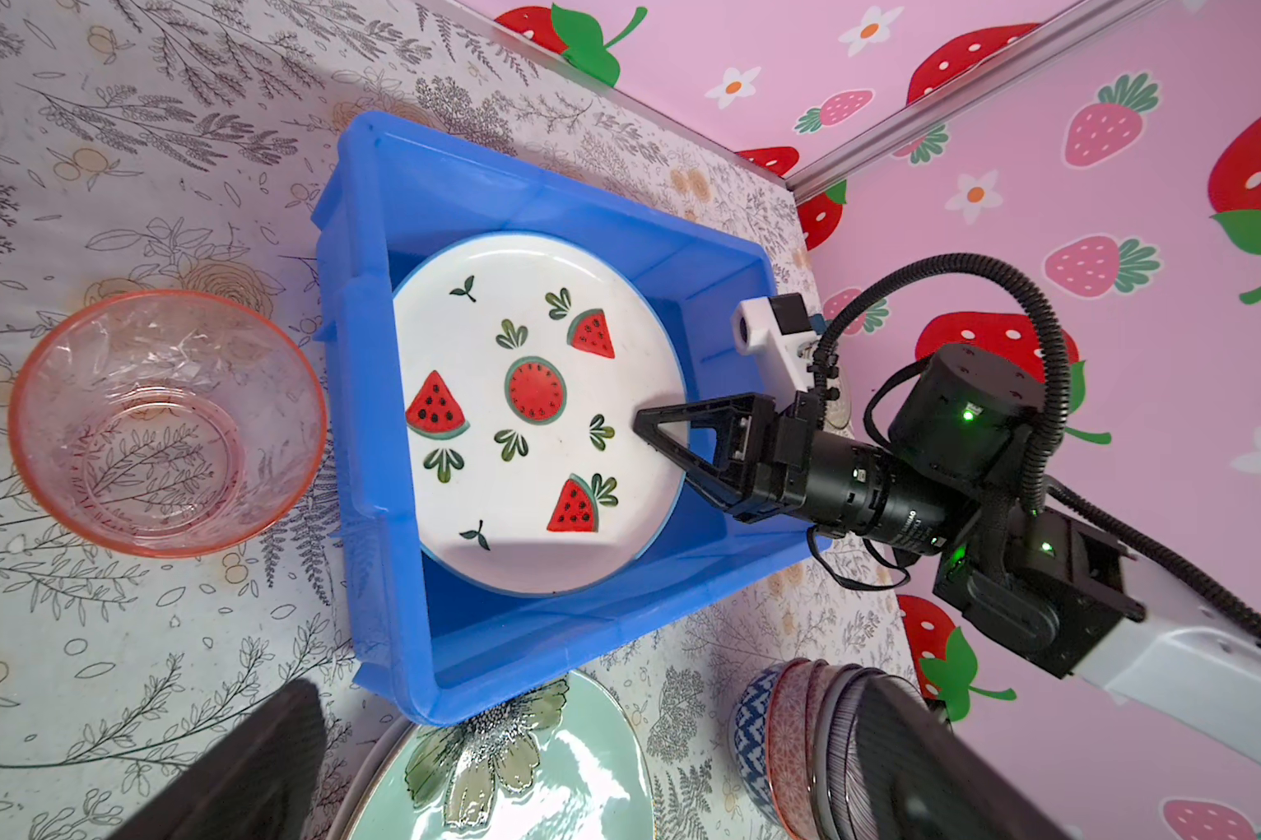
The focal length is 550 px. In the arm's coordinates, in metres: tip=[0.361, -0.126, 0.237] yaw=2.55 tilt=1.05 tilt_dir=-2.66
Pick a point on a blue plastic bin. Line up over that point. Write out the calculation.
Blue plastic bin: at (375, 387)
Going straight down, the gripper lands at: (267, 674)
Error right in the picture ≈ -0.003 m
Error up in the picture ≈ 0.099 m
Picture right, in the arm's axes = (cos(yaw), sin(yaw)) = (cos(2.55), sin(2.55)) = (-0.830, 0.558)
Picture up, in the arm's axes = (-sin(yaw), cos(yaw)) = (-0.558, -0.830)
Move = error right × picture right + error up × picture up = -0.003 × (-0.830, 0.558) + 0.099 × (-0.558, -0.830) = (-0.053, -0.084) m
Goal = tip + move = (0.361, -0.126) + (-0.053, -0.084) = (0.308, -0.210) m
Length of the move = √((-0.053)² + (-0.084)²) = 0.099 m
Lined up already (within 0.02 m)? 0.099 ≥ 0.02, so no
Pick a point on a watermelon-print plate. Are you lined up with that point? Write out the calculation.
Watermelon-print plate: at (528, 415)
Going straight down, the gripper lands at: (267, 674)
Error right in the picture ≈ 0.107 m
Error up in the picture ≈ 0.132 m
Picture right, in the arm's axes = (cos(yaw), sin(yaw)) = (cos(2.55), sin(2.55)) = (-0.830, 0.558)
Picture up, in the arm's axes = (-sin(yaw), cos(yaw)) = (-0.558, -0.830)
Move = error right × picture right + error up × picture up = 0.107 × (-0.830, 0.558) + 0.132 × (-0.558, -0.830) = (-0.162, -0.050) m
Goal = tip + move = (0.361, -0.126) + (-0.162, -0.050) = (0.199, -0.176) m
Length of the move = √((-0.162)² + (-0.050)²) = 0.170 m
Lined up (within 0.02 m)? 0.170 ≥ 0.02, so no
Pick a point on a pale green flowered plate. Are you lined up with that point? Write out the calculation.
Pale green flowered plate: at (511, 789)
Going straight down, the gripper lands at: (267, 674)
Error right in the picture ≈ 0.127 m
Error up in the picture ≈ -0.056 m
Picture right, in the arm's axes = (cos(yaw), sin(yaw)) = (cos(2.55), sin(2.55)) = (-0.830, 0.558)
Picture up, in the arm's axes = (-sin(yaw), cos(yaw)) = (-0.558, -0.830)
Move = error right × picture right + error up × picture up = 0.127 × (-0.830, 0.558) + (-0.056) × (-0.558, -0.830) = (-0.074, 0.117) m
Goal = tip + move = (0.361, -0.126) + (-0.074, 0.117) = (0.287, -0.009) m
Length of the move = √((-0.074)² + 0.117²) = 0.138 m
Lined up (within 0.02 m)? 0.138 ≥ 0.02, so no
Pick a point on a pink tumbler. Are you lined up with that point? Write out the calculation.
Pink tumbler: at (165, 423)
Going straight down, the gripper lands at: (267, 674)
Error right in the picture ≈ -0.063 m
Error up in the picture ≈ 0.099 m
Picture right, in the arm's axes = (cos(yaw), sin(yaw)) = (cos(2.55), sin(2.55)) = (-0.830, 0.558)
Picture up, in the arm's axes = (-sin(yaw), cos(yaw)) = (-0.558, -0.830)
Move = error right × picture right + error up × picture up = -0.063 × (-0.830, 0.558) + 0.099 × (-0.558, -0.830) = (-0.003, -0.117) m
Goal = tip + move = (0.361, -0.126) + (-0.003, -0.117) = (0.358, -0.243) m
Length of the move = √((-0.003)² + (-0.117)²) = 0.117 m
Lined up (within 0.02 m)? 0.117 ≥ 0.02, so no
